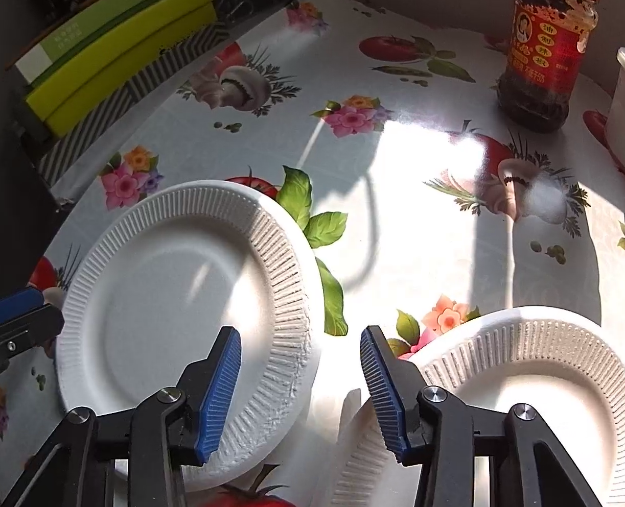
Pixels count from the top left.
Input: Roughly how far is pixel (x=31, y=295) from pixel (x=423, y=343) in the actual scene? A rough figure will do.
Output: 24 cm
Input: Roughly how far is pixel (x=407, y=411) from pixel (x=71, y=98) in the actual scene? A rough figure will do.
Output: 40 cm
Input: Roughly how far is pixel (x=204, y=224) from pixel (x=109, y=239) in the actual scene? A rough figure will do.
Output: 8 cm
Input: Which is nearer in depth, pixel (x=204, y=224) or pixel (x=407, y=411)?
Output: Pixel (x=407, y=411)
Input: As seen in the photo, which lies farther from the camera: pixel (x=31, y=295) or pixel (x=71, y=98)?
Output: Pixel (x=71, y=98)
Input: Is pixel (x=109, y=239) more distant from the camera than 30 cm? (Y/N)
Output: N
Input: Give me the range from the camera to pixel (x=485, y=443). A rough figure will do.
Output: 6 cm
